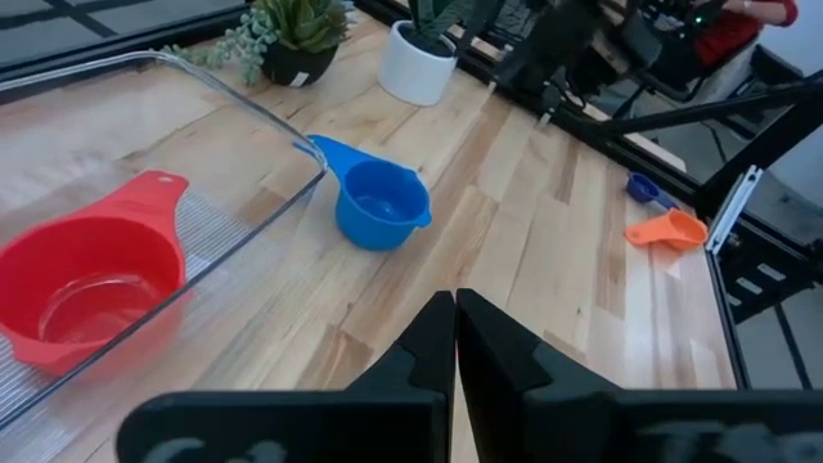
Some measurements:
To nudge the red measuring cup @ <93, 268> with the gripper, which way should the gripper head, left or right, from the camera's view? Left
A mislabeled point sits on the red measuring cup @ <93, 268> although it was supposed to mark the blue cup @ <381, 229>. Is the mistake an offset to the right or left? Left
